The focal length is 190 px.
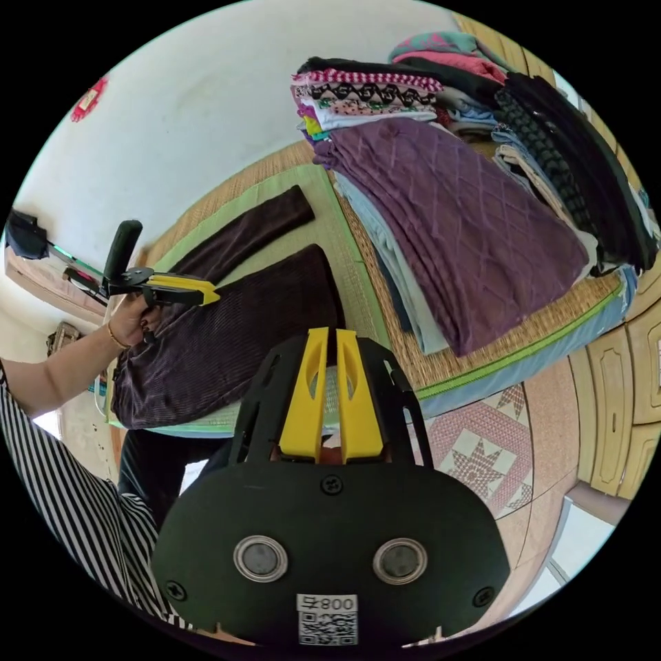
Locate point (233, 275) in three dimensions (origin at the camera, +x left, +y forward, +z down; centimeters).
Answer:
(24.2, 44.1, -15.6)

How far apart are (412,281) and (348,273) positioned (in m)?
0.131

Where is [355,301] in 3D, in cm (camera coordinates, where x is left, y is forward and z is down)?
(-4.6, 31.7, -5.8)

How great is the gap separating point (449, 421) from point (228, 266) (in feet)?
3.612

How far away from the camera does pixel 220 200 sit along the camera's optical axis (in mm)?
628

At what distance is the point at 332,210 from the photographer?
1.276 ft

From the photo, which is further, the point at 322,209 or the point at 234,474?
the point at 322,209

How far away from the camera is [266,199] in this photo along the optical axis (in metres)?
0.493

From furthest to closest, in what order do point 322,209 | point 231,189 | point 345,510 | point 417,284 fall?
point 231,189
point 322,209
point 417,284
point 345,510

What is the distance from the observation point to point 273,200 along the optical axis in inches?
18.36

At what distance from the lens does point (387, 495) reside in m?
0.042

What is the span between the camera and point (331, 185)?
42.0 centimetres

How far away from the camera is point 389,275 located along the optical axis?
302 mm

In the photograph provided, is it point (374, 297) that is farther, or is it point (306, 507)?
point (374, 297)

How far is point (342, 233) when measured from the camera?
362 mm

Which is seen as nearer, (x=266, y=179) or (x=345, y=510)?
(x=345, y=510)

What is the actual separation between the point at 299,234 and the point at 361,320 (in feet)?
0.836

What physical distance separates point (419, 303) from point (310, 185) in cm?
47.1

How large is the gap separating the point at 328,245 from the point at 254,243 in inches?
7.99

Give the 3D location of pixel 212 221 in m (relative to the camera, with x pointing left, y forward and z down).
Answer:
(0.451, 0.592, -0.447)

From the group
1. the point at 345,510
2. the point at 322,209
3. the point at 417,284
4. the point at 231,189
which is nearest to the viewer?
the point at 345,510

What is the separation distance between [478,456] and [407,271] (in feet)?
3.513

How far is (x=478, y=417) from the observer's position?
29.19 inches
